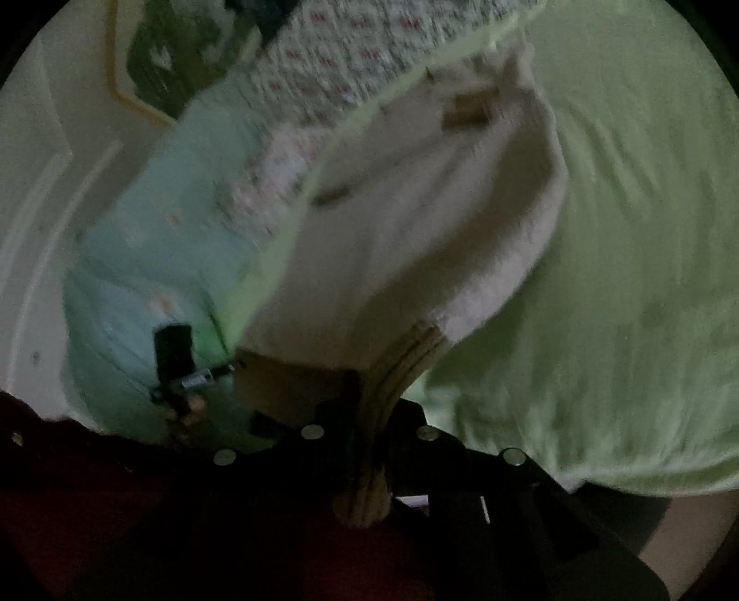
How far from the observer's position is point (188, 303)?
2.009 feet

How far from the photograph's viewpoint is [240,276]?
2.398 ft

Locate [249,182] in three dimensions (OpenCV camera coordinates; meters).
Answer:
(-0.337, -0.357, 0.705)

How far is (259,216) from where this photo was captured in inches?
28.73

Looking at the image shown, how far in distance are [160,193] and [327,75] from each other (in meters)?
0.539

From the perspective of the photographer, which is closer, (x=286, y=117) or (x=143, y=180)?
(x=143, y=180)

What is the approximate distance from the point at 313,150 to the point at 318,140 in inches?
1.38

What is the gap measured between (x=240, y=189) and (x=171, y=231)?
23.5cm

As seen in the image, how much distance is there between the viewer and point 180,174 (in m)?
0.592

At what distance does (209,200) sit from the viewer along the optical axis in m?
0.660

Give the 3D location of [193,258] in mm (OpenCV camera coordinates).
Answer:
(-454, -129, 636)

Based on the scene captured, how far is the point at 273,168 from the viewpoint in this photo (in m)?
0.696

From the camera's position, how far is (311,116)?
70.0 centimetres

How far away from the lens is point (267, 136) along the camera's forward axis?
0.724 metres

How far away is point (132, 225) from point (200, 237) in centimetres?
21.1

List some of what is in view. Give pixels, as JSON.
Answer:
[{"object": "sweater", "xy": [415, 222]}]

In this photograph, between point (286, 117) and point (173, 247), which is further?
point (286, 117)

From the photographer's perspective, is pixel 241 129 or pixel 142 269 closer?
pixel 142 269
